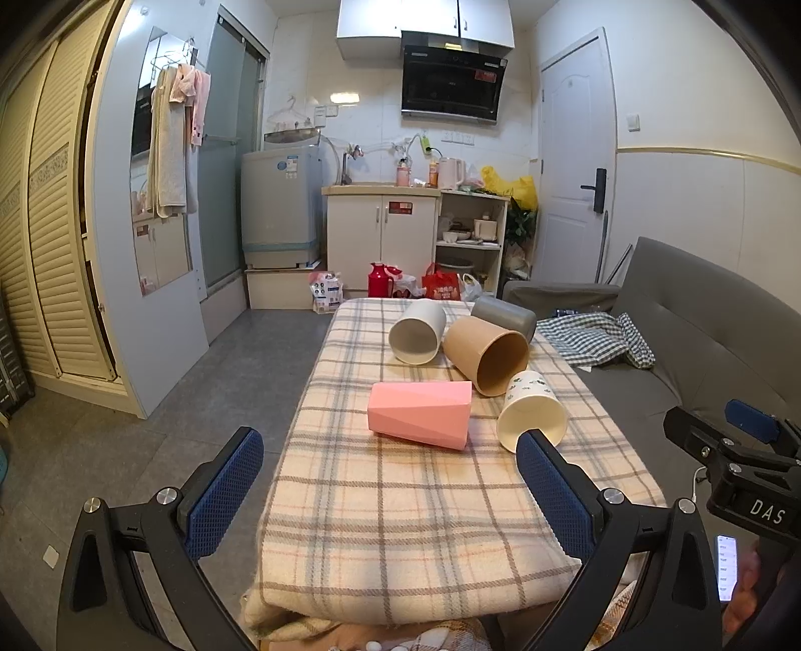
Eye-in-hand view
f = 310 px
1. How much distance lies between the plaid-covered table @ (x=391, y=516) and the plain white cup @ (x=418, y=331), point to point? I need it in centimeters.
~25.8 centimeters
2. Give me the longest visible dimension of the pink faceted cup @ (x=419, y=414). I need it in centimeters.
~9.4 centimeters
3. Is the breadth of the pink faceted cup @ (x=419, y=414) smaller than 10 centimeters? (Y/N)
Y
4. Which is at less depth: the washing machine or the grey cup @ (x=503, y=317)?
The grey cup
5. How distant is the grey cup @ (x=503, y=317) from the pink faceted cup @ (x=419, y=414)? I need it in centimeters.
~27.5 centimeters
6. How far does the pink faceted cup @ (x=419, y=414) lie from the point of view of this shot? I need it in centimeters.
~27.1 centimeters
